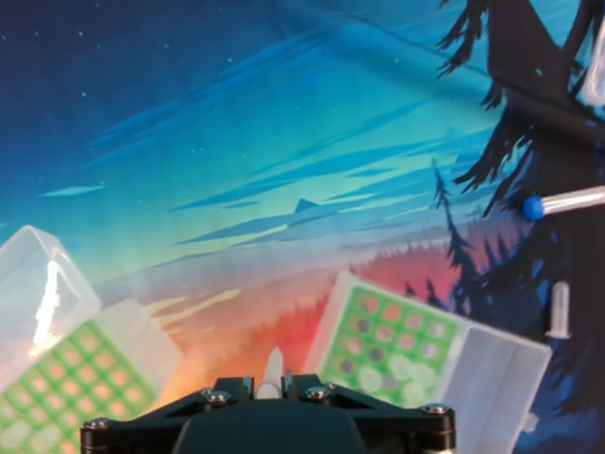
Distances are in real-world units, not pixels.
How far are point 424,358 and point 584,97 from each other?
0.317 metres

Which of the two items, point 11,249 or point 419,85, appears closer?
point 11,249

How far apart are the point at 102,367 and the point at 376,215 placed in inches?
11.52

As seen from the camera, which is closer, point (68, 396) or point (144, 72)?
point (68, 396)

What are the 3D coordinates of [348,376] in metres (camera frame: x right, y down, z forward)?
(0.035, 0.115, 0.439)

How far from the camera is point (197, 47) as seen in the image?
0.558 m

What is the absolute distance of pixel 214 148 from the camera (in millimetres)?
564

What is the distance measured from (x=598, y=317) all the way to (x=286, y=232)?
1.052 feet

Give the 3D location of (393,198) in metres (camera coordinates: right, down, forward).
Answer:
(0.091, -0.028, 0.572)

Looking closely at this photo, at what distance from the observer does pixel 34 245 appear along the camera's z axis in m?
0.485

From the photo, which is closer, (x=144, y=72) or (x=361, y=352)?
(x=361, y=352)

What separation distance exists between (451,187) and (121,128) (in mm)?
332

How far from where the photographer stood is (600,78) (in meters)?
0.560

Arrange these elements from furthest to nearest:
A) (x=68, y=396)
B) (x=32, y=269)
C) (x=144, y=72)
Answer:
(x=144, y=72)
(x=32, y=269)
(x=68, y=396)

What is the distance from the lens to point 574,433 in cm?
58.8

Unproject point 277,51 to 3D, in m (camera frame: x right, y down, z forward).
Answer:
(-0.024, -0.172, 0.561)

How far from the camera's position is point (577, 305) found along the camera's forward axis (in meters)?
0.582

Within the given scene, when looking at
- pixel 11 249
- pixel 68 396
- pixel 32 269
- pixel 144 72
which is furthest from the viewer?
pixel 144 72

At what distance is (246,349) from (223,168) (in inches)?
7.27

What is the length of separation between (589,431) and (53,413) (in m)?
0.510

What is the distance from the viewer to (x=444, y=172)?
0.572 meters

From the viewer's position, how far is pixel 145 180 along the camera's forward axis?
562 millimetres

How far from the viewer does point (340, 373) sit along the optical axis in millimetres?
440
